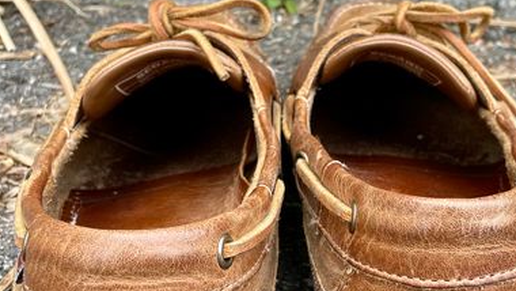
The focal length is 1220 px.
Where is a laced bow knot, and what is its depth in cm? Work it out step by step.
Position in the image: (188, 26)
Edge pixels: (90, 38), (270, 19)
Apparent size = √((270 − 90)² + (38 − 19)²) = 181 px
Physical size ≈ 7.2 cm
Distance = focal length × physical size ÷ apparent size = 1220 × 7.2 ÷ 181 = 48.5 cm
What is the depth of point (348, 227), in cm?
40.9
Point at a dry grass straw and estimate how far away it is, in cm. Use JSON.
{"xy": [31, 22], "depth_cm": 62.8}
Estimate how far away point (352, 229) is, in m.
0.406
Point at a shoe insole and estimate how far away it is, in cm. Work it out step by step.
Position in the image: (156, 200)
Edge pixels: (61, 215), (241, 188)
Apparent size = √((241 − 61)² + (215 − 188)²) = 182 px
Physical size ≈ 7.0 cm
Distance = focal length × physical size ÷ apparent size = 1220 × 7.0 ÷ 182 = 46.9 cm
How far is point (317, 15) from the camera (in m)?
0.622
